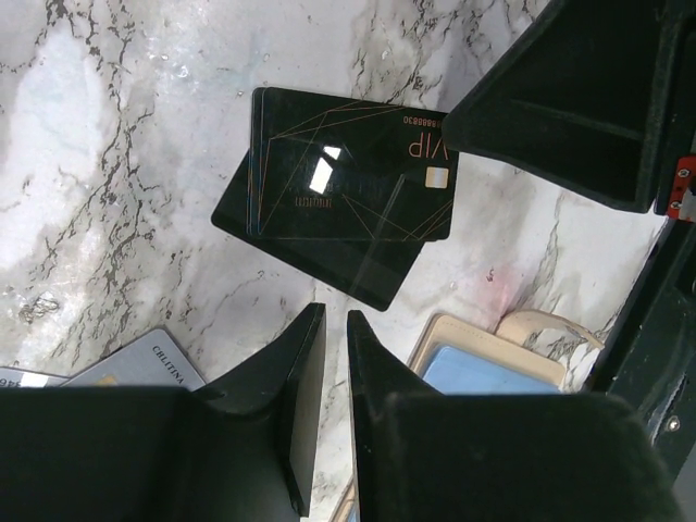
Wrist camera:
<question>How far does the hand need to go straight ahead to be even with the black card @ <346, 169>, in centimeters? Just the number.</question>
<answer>5.5</answer>
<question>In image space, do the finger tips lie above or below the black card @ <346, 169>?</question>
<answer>below</answer>
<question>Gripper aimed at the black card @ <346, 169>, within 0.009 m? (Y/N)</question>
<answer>N</answer>
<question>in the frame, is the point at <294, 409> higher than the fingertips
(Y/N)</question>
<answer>N</answer>
